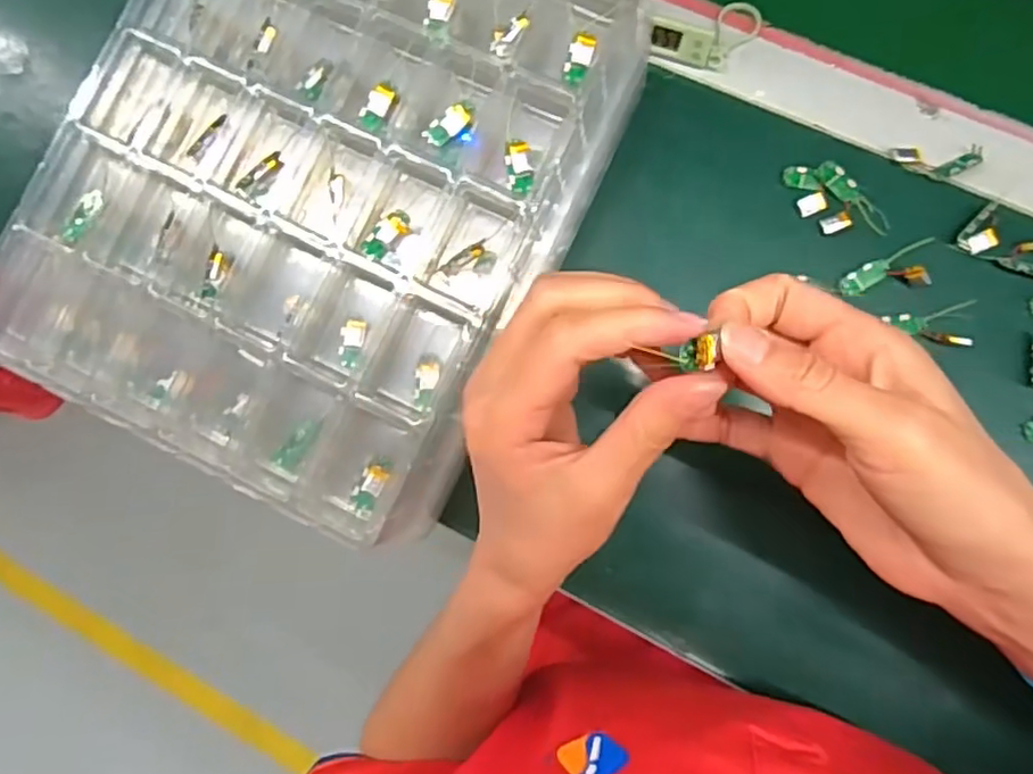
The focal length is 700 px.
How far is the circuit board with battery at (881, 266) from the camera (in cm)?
38.8
